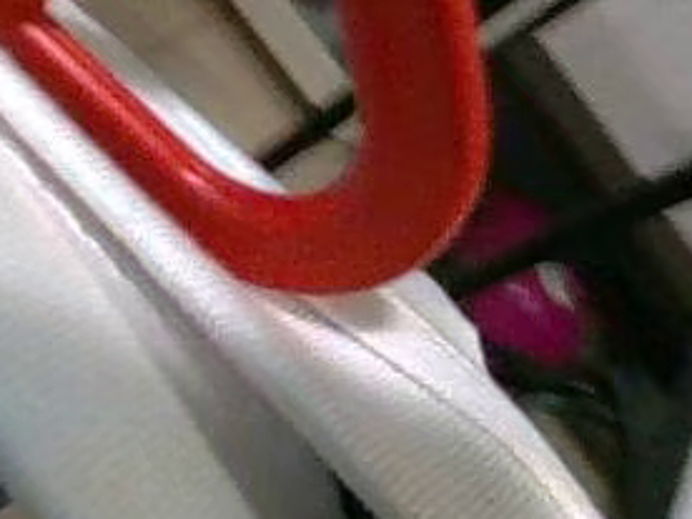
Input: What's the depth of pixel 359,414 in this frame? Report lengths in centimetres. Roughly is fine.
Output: 7 cm
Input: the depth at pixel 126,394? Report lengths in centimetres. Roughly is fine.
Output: 7 cm
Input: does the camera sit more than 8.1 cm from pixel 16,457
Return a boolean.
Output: false
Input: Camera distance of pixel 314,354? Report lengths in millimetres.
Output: 67 mm
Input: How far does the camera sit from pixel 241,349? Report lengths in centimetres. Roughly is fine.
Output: 7 cm
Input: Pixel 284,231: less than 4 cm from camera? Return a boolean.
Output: false
